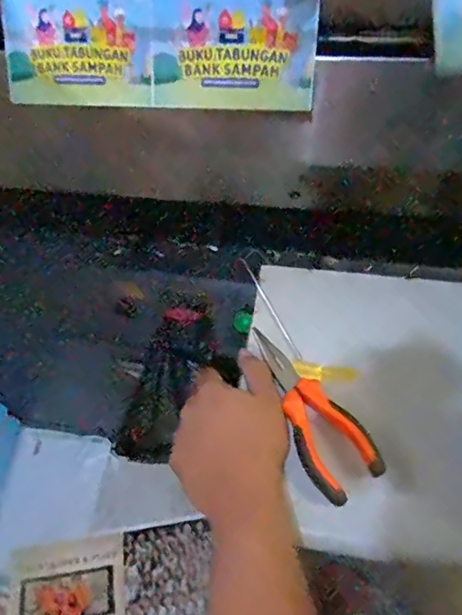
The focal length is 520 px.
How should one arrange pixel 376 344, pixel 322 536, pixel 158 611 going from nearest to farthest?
pixel 322 536 → pixel 376 344 → pixel 158 611

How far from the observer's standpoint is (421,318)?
0.467 m

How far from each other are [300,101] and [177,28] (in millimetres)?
134

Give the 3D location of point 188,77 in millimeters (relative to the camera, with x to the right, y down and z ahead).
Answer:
(-41, -223, 497)

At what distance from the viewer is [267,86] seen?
48.7 cm

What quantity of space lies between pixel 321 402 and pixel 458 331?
0.144 meters

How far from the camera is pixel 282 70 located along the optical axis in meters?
0.480

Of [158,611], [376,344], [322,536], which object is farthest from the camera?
[158,611]

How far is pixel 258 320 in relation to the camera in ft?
1.601

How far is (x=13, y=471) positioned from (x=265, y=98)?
0.909 meters

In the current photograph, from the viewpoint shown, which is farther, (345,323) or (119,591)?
(119,591)

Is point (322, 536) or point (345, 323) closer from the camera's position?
point (322, 536)

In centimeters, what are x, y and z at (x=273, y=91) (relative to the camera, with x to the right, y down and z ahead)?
(4.1, -20.5, 48.7)

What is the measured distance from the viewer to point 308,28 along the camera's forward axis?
45.8cm

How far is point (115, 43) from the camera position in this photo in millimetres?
497

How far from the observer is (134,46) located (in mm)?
493

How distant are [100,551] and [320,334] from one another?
0.774 meters

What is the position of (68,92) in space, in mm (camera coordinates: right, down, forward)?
(-165, -219, 520)

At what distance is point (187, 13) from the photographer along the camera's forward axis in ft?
1.564

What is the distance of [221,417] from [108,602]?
0.757m

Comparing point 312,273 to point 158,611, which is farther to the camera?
point 158,611

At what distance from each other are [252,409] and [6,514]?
0.847m

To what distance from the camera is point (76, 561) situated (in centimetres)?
100.2
